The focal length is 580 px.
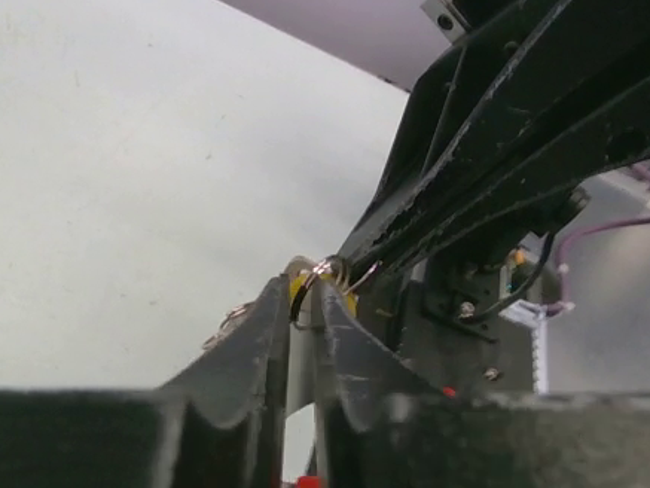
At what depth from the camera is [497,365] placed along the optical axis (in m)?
0.476

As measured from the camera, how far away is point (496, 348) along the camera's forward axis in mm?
486

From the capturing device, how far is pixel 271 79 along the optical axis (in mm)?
626

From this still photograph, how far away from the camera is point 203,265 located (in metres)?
0.436

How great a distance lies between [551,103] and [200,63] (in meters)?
0.514

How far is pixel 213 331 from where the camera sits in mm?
404

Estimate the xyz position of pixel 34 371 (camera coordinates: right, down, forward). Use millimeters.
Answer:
(-172, 75, 340)

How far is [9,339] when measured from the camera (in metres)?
0.346

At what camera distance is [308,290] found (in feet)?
0.451

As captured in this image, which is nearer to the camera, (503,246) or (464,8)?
(464,8)

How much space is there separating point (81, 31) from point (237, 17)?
0.196 metres

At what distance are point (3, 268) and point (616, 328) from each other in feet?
1.738

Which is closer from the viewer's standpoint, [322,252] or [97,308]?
[97,308]

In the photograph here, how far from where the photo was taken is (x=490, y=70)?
0.175m

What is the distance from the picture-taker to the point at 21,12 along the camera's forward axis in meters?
0.543

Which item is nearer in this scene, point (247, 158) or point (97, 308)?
point (97, 308)

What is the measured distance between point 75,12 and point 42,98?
0.147m

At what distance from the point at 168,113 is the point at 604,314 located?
0.458 metres

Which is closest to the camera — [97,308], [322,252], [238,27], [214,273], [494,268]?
[97,308]

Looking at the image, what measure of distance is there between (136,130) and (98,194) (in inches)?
3.39

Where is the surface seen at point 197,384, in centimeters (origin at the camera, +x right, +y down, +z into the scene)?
(-1.8, 2.0, 8.3)

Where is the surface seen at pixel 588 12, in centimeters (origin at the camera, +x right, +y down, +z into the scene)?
(6.0, -5.3, 13.2)

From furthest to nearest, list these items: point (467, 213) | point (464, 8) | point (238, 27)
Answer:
point (238, 27) > point (464, 8) > point (467, 213)
